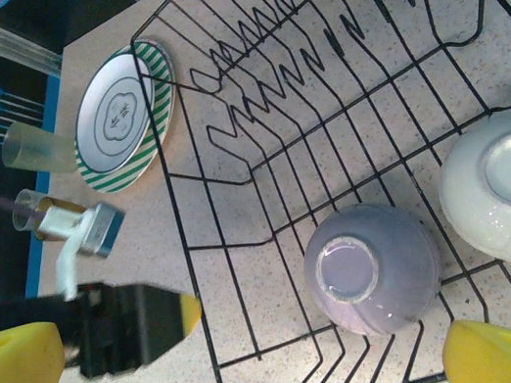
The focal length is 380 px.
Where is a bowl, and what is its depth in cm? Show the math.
Pixel: (372, 264)
Endpoints: (304, 269), (441, 269)
Span in pixels = 441 - 304 = 137 px
Physical span ≈ 10.7 cm
Depth = focal length × physical span / span in pixels = 380 × 10.7 / 137 = 29.7 cm
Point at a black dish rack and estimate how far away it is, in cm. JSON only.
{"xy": [333, 78], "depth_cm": 42.7}
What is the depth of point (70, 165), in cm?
71.7
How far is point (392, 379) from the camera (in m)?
0.35
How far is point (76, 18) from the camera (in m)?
0.74
